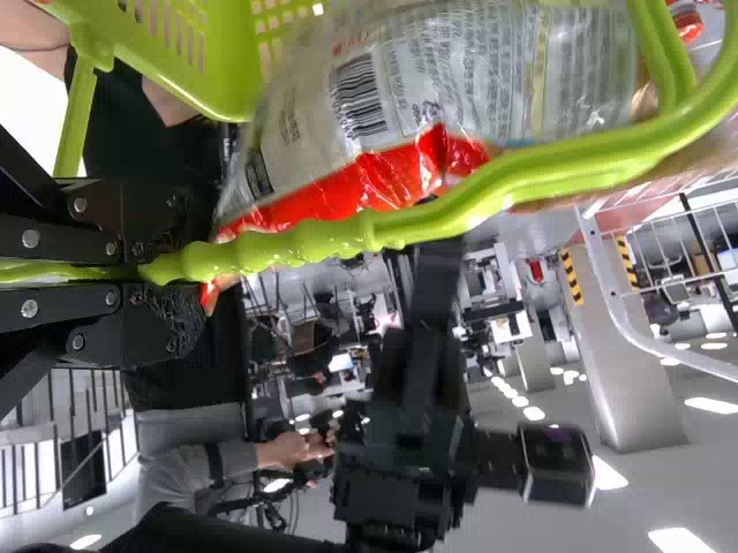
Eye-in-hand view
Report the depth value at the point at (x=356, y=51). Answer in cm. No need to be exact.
approximately 19 cm
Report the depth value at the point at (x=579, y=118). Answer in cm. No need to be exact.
approximately 16 cm
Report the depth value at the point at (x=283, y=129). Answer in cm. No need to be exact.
approximately 20 cm
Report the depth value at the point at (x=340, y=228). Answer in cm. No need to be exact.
approximately 14 cm
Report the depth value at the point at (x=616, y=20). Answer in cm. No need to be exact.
approximately 15 cm
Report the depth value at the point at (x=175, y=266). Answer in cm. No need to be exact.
approximately 15 cm
